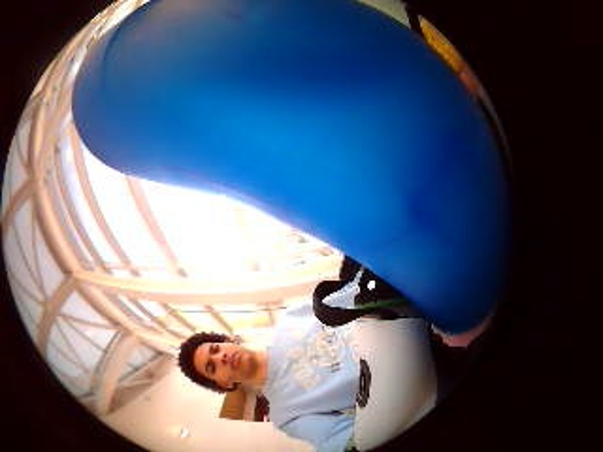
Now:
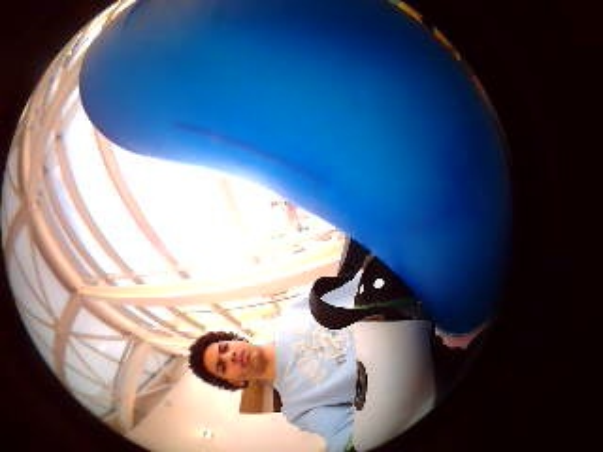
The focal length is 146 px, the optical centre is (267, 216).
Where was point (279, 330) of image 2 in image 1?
[274, 335]
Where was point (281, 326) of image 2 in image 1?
[276, 332]
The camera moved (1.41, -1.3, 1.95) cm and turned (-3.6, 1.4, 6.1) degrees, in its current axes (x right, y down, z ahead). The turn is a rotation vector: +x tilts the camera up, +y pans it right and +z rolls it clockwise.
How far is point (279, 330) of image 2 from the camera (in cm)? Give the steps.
Match in image 1: (274, 335)
Lens distortion: too large to triangulate
Estimated depth ≈ 45.2 cm
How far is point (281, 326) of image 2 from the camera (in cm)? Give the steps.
Match in image 1: (276, 332)
Lens distortion: too large to triangulate
Estimated depth ≈ 46.6 cm
